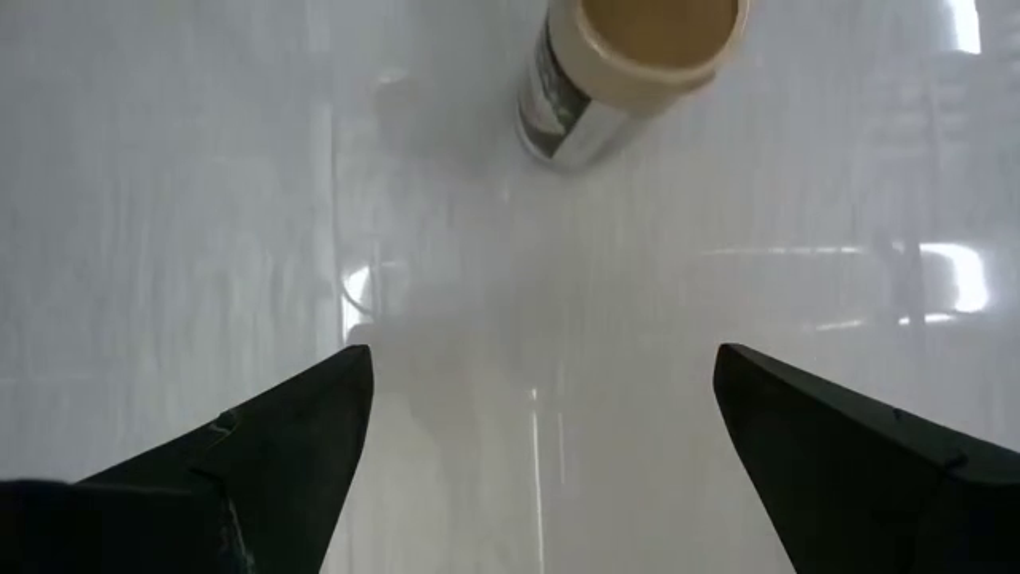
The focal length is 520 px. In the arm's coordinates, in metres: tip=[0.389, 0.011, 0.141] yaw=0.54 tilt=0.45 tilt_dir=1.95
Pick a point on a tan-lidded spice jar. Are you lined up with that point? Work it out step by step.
Tan-lidded spice jar: at (628, 53)
Going straight down, the gripper lands at: (503, 351)
Gap right in the picture ~ 0.028 m
Gap up in the picture ~ 0.090 m
Picture right, in the arm's axes = (cos(yaw), sin(yaw)) = (cos(0.54), sin(0.54)) = (0.858, 0.514)
Picture up, in the arm's axes = (-sin(yaw), cos(yaw)) = (-0.514, 0.858)
Move = gap right * picture right + gap up * picture up = 0.028 * (0.858, 0.514) + 0.090 * (-0.514, 0.858) = (-0.022, 0.092) m
Goal = tip + move = (0.389, 0.011) + (-0.022, 0.092) = (0.367, 0.103) m
Distance to move = sqrt((-0.022)**2 + 0.092**2) = 0.095 m
Lined up (within 0.02 m)? 0.095 >= 0.02, so no
